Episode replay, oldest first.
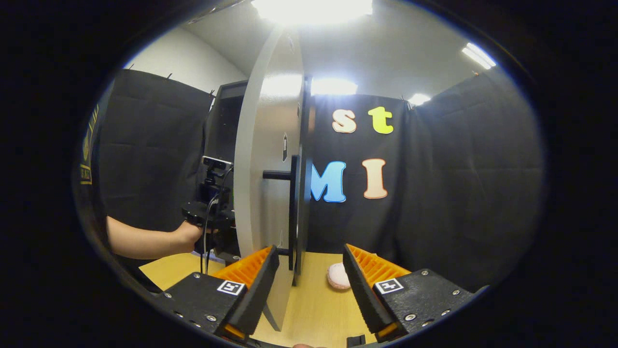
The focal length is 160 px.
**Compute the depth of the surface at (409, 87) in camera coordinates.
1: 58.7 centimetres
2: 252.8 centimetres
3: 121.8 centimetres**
3

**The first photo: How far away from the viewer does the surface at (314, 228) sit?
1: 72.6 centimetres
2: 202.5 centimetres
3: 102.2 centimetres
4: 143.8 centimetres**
3

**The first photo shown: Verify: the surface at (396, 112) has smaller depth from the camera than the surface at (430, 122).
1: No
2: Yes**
1

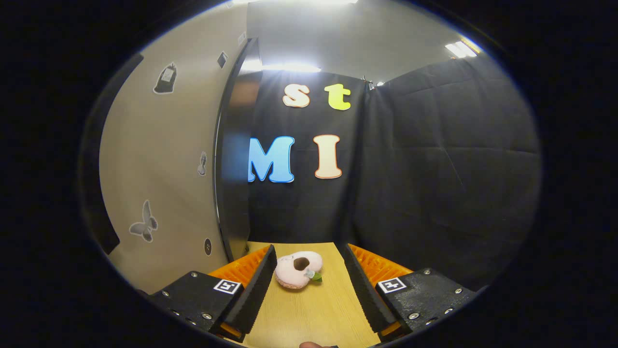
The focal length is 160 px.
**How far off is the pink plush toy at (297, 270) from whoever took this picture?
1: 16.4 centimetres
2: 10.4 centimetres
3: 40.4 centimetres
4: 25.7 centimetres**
3

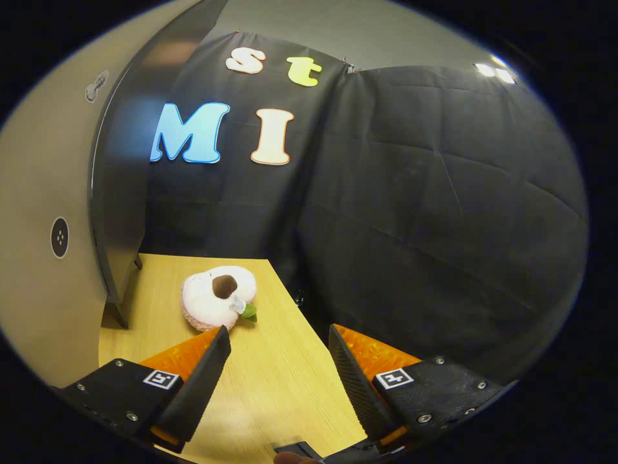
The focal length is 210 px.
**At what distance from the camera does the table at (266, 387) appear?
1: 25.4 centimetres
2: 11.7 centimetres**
1

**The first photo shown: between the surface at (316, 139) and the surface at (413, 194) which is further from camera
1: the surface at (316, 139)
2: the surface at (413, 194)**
1

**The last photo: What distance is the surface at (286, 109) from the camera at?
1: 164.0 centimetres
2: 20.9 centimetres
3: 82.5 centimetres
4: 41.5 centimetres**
3

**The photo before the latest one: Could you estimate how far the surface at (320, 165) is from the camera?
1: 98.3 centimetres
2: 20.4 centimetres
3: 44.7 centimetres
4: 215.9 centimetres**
1

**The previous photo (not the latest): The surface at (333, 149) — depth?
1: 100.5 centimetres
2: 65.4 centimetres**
1

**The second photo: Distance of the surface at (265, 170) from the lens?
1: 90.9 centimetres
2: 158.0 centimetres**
1

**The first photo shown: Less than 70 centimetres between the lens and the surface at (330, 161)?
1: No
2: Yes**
1

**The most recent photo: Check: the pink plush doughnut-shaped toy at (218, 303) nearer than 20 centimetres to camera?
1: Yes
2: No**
2

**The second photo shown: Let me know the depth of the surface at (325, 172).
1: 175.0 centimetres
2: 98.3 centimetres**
2

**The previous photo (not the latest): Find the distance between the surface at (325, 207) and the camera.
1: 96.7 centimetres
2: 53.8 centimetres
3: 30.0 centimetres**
1

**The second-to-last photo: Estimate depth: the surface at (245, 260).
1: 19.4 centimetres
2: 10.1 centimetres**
2

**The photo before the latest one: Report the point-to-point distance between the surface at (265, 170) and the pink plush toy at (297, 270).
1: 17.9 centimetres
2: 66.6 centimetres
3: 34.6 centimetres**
2

